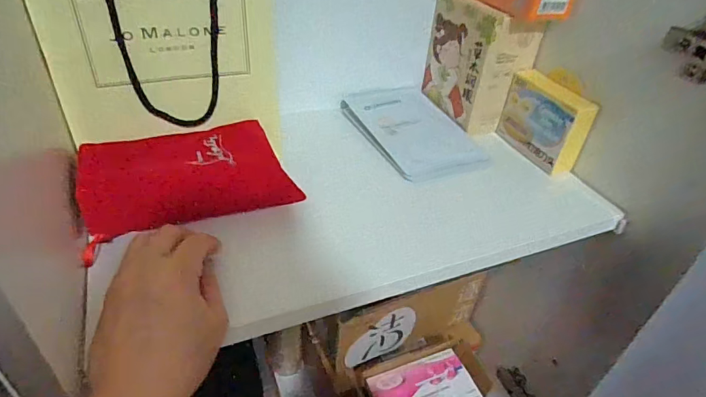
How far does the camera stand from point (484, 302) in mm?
659

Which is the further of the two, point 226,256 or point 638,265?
point 638,265

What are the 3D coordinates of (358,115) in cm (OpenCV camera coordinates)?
(0.7, -9.5, 51.2)

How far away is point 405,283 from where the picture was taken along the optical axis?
373 mm

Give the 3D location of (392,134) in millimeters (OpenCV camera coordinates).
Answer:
(43, -70, 493)

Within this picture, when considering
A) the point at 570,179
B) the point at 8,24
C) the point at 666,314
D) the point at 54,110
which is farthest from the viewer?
the point at 570,179

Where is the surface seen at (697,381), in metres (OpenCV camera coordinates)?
(0.296, 0.157, 0.382)

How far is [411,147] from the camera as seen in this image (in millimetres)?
481

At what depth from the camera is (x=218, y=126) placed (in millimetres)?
401

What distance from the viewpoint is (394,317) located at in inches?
23.17

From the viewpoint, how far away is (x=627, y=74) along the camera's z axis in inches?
15.60

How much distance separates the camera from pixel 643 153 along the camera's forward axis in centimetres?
39.9

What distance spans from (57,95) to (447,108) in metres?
0.391

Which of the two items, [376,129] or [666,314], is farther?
[376,129]

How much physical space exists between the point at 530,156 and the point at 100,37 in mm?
415

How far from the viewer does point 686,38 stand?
0.339 m

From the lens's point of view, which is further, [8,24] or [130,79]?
[130,79]

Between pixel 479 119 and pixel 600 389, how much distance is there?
1.078ft

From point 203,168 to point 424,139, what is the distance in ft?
0.795

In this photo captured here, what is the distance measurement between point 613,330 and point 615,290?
0.046 metres

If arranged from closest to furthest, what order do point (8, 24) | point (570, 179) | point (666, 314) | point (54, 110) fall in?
point (8, 24), point (54, 110), point (666, 314), point (570, 179)

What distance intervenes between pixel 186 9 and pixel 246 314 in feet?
0.785

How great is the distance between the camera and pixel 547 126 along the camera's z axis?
45.5 centimetres
